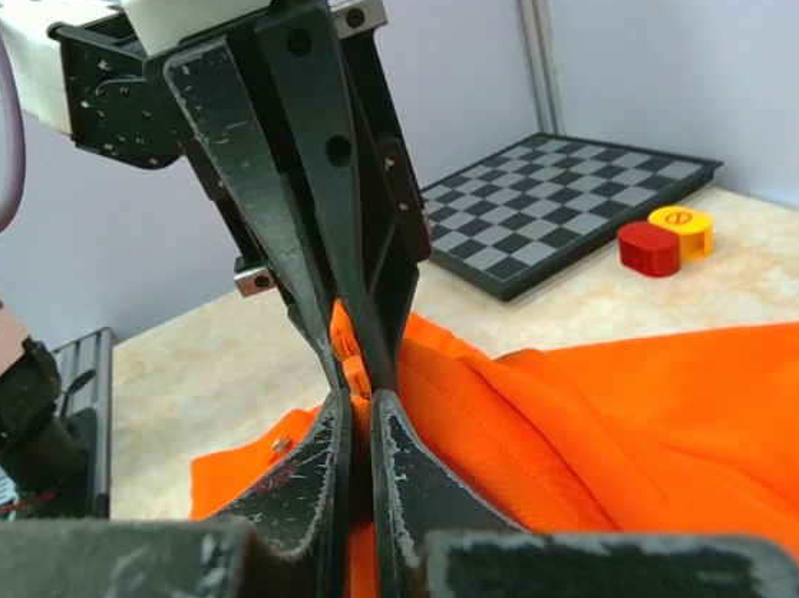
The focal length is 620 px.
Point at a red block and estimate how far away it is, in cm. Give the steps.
Location: (647, 243)
Opposite edges: (620, 248), (679, 248)
Size in pixels = 679 − 620 = 59 px
Actual size ≈ 5.3 cm
Distance from the camera = focal length × actual size ÷ size in pixels = 620 × 5.3 ÷ 59 = 55.7 cm
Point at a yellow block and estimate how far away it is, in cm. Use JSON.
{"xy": [676, 218], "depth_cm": 59.9}
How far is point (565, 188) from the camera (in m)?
0.745
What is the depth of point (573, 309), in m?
0.580
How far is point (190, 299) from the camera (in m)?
0.883
